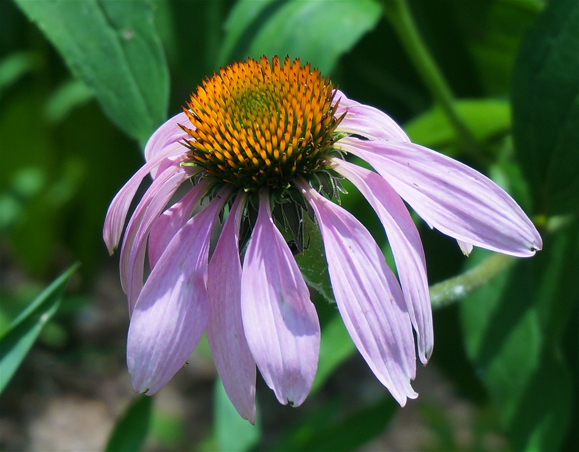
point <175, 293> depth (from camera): 16.2 centimeters
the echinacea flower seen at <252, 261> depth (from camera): 16.1 centimeters
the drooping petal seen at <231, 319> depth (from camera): 16.1 centimeters
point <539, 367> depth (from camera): 23.5 centimeters
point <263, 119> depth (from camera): 18.2 centimeters
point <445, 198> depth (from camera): 16.2 centimeters
